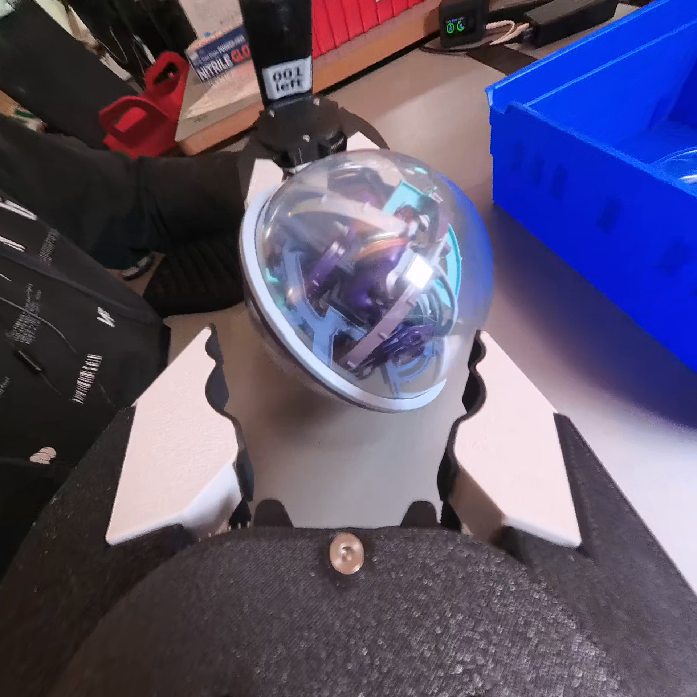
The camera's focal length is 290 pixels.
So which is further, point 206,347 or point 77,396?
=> point 77,396
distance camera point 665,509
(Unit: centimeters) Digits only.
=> 16.1
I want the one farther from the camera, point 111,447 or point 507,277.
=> point 507,277
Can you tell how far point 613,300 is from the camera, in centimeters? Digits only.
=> 22.1
